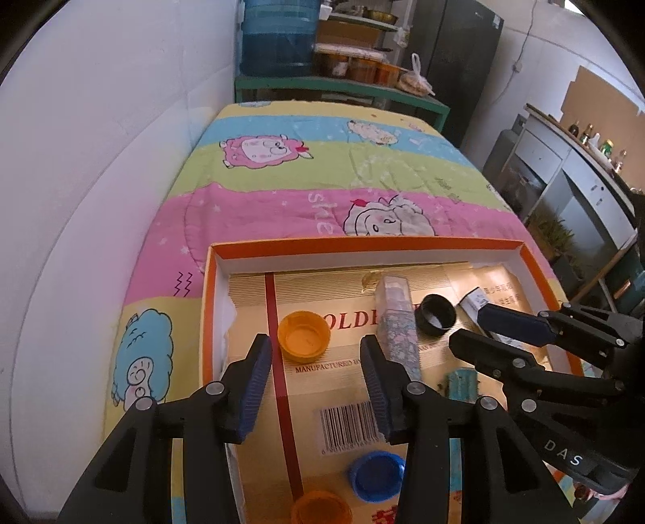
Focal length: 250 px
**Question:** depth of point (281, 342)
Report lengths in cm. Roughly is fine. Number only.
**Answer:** 14

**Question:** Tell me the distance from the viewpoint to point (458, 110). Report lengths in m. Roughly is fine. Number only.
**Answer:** 1.48

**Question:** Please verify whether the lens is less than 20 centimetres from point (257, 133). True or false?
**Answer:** false

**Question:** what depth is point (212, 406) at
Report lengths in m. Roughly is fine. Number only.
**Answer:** 0.07

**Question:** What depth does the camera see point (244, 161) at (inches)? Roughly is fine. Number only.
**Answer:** 11

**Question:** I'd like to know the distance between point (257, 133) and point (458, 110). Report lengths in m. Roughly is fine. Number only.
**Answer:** 2.05

